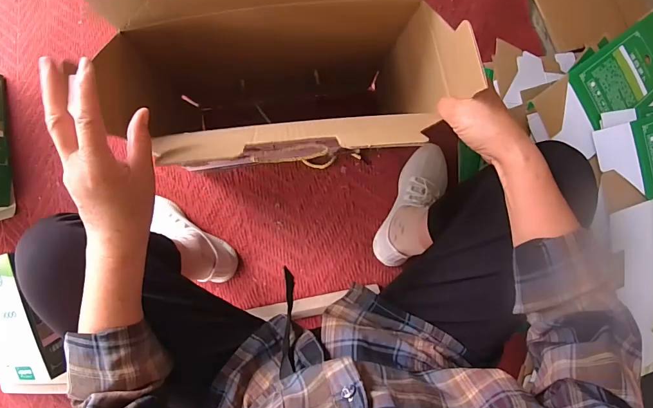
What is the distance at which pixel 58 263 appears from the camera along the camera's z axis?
0.325 meters

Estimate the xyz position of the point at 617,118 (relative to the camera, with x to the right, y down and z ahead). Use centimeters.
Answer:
(50.4, -13.7, 52.9)

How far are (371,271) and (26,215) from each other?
761 millimetres

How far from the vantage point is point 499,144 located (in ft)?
1.098

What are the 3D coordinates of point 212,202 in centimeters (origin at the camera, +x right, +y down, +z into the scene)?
(-21.8, -0.2, 73.9)

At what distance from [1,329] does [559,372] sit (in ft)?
2.992

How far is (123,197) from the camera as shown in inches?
10.19

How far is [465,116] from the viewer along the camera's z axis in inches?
13.69

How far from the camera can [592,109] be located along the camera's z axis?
1.775 ft

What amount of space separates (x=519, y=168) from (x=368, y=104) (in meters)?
0.484

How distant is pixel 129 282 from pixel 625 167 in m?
0.714

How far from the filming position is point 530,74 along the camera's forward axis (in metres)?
0.683

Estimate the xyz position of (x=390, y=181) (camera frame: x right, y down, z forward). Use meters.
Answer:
(0.124, -0.043, 0.759)

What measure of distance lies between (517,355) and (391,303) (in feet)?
0.610

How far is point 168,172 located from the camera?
72.2 cm

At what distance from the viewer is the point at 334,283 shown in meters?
0.759

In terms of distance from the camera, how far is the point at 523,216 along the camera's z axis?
33.5 cm

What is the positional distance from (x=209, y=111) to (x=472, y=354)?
24.43 inches
